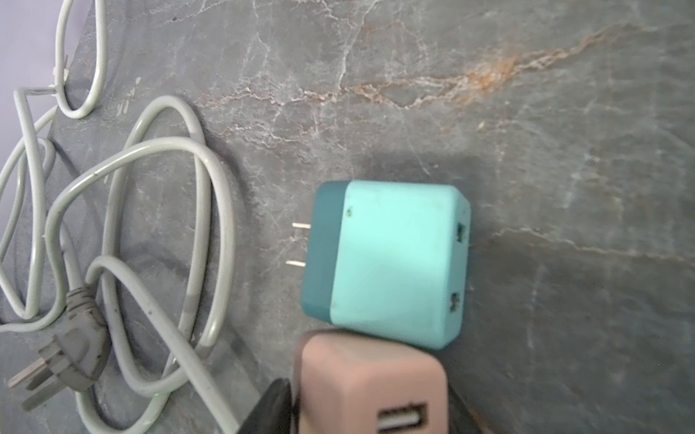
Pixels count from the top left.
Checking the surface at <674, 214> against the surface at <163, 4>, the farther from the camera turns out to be the surface at <163, 4>.
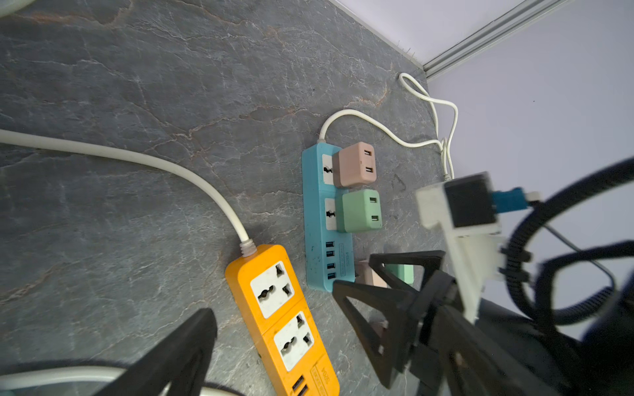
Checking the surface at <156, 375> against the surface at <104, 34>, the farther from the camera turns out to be the surface at <104, 34>.
